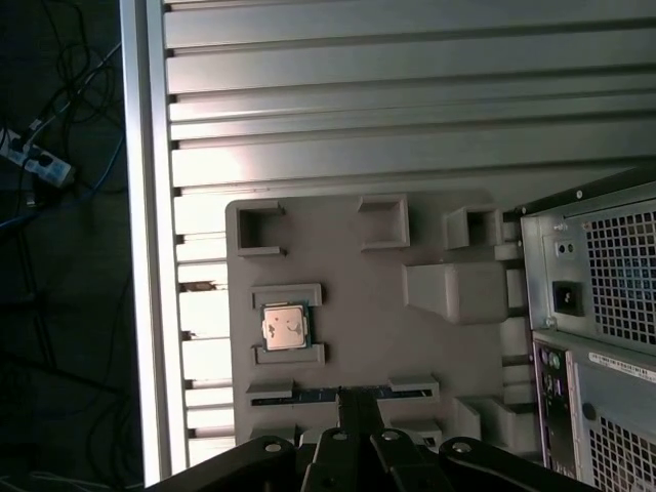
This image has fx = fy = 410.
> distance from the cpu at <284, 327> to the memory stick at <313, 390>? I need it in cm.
roughly 6 cm
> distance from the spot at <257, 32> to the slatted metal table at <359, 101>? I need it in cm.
roughly 11 cm
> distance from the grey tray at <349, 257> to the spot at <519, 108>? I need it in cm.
roughly 19 cm
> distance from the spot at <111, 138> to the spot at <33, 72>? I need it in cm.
roughly 31 cm
